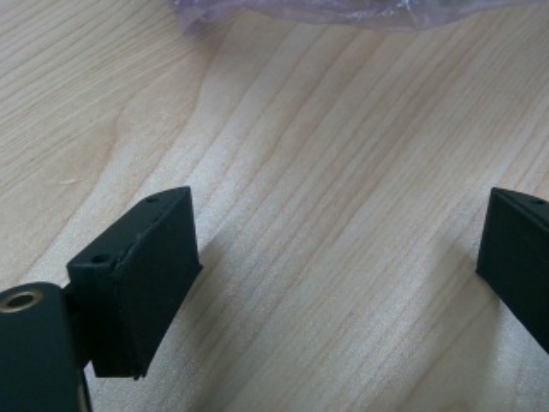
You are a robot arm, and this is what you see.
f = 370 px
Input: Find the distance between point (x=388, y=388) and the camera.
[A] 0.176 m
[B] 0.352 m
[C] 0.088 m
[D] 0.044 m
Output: [C]
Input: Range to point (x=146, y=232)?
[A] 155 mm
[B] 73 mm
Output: [B]
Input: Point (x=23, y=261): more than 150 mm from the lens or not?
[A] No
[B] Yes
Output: [A]
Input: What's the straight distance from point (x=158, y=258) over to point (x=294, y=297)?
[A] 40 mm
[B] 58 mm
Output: [A]
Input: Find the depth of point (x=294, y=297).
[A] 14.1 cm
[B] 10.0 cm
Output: [B]
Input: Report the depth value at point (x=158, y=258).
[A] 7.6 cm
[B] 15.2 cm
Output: [A]
